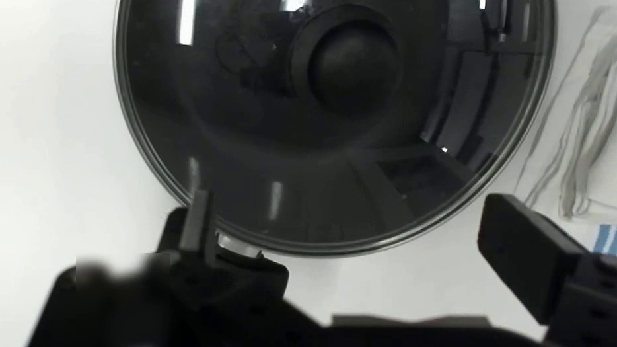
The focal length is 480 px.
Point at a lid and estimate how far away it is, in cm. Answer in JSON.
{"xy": [296, 119], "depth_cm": 38.1}
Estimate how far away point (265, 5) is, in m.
0.364
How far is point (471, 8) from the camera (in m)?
0.314
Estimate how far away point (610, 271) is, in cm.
11.2
